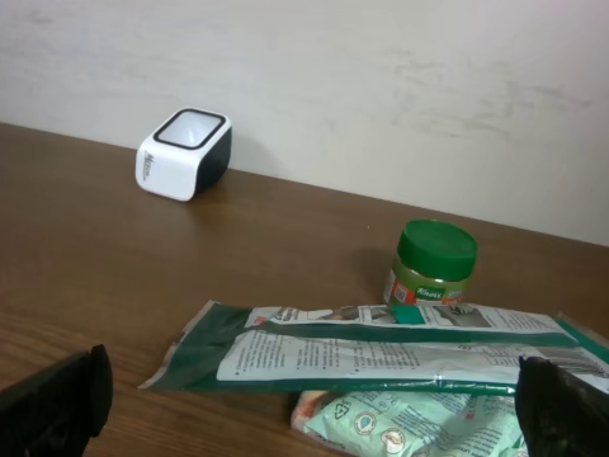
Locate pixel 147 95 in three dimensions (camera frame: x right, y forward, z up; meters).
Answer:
(-0.241, 0.631, 0.204)

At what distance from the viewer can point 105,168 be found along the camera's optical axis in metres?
0.587

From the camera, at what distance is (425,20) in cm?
50.9

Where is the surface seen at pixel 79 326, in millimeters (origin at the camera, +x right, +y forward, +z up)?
(-175, 319, -76)

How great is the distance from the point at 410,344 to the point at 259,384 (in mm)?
106

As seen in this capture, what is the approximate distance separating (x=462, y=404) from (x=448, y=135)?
0.422 meters

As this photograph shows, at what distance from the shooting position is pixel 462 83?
1.753 ft

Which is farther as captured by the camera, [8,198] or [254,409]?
[8,198]

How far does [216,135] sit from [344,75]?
19.2 centimetres

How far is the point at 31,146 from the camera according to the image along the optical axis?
24.34 inches

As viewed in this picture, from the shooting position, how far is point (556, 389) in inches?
3.10

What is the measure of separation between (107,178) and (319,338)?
16.78 inches

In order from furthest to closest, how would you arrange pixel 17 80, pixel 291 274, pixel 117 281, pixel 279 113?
pixel 17 80, pixel 279 113, pixel 291 274, pixel 117 281

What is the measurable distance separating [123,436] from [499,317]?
27.6 cm

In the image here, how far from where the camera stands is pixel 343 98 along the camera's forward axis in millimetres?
574

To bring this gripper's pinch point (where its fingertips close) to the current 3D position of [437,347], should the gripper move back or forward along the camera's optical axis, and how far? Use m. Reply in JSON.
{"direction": "forward", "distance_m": 0.178}

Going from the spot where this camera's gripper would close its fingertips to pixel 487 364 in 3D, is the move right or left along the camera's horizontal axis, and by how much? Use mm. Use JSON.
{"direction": "right", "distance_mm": 112}

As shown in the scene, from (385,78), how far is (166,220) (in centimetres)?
33.8

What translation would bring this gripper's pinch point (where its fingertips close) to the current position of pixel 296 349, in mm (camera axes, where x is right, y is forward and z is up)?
(-5, 163, -41)

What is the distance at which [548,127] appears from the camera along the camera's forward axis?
0.539 meters

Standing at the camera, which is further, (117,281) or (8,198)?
(8,198)

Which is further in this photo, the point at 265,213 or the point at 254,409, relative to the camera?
the point at 265,213

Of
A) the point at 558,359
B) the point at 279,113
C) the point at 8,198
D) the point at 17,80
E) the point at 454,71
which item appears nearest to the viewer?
the point at 558,359

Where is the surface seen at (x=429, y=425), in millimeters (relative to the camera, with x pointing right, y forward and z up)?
(70, 230, -111)

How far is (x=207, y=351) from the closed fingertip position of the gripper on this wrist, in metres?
0.183

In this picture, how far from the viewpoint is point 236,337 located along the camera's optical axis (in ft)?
0.895

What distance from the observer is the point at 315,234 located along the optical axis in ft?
1.663
